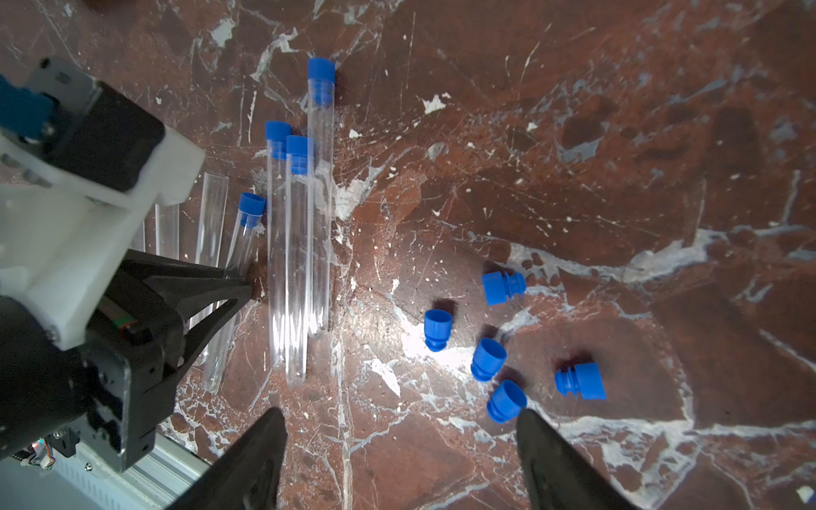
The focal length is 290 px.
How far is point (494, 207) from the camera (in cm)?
15.4
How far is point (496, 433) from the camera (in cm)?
17.2
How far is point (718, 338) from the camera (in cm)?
13.1
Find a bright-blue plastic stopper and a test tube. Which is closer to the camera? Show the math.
Bright-blue plastic stopper: at (582, 379), depth: about 14.0 cm
Test tube: at (279, 130), depth: about 17.7 cm
Comparison: 14.0 < 17.7
Closer to the camera: bright-blue plastic stopper
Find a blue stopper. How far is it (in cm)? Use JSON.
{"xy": [437, 317], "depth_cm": 16.3}
